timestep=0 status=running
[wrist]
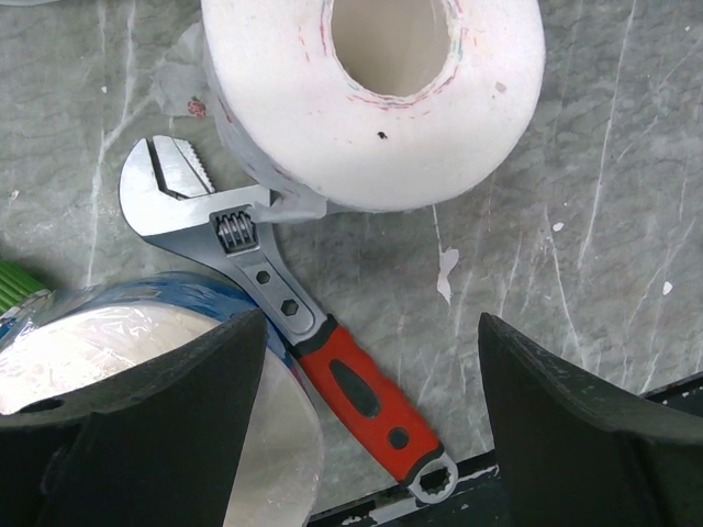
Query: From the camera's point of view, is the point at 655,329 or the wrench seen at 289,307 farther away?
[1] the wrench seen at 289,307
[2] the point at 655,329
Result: 2
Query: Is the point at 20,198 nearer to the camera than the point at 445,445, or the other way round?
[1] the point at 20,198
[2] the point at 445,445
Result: 1
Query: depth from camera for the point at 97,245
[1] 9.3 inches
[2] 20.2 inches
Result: 1
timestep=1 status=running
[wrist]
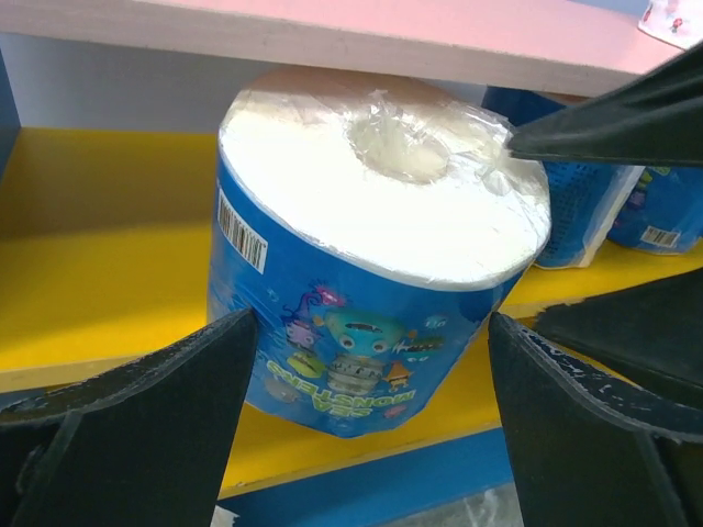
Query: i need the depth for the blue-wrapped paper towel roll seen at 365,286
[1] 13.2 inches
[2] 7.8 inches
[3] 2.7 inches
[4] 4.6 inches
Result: 4
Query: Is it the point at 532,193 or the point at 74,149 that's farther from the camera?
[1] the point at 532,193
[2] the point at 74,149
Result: 2
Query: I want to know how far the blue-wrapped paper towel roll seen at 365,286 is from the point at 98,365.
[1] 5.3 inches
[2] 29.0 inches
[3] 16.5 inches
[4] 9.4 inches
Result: 1
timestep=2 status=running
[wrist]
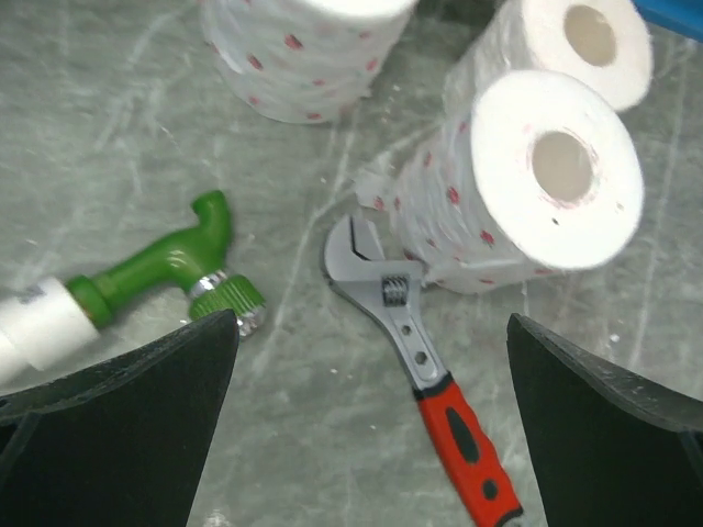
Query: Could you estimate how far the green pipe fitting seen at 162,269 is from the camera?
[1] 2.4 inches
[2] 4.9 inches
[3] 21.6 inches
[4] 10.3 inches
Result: 4
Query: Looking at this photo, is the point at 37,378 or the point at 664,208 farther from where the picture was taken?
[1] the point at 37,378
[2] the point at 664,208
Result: 2
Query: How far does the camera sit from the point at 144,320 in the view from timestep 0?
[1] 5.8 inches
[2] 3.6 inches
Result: 1
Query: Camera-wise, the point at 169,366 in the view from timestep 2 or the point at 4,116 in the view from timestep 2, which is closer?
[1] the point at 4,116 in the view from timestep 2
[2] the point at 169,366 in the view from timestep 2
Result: 2
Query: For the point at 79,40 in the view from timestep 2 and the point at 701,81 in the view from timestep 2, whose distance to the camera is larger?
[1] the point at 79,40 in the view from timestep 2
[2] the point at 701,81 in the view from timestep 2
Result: 2
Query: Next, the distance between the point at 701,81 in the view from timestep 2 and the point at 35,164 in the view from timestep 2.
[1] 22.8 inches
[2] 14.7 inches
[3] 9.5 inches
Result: 1
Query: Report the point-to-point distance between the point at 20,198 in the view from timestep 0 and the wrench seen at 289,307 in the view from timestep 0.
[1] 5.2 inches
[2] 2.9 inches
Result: 1
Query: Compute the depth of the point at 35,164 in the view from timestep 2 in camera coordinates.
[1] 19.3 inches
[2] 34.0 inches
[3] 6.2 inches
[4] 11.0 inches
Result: 4
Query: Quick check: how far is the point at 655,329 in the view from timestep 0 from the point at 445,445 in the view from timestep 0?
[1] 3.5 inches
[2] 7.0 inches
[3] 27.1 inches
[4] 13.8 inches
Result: 2
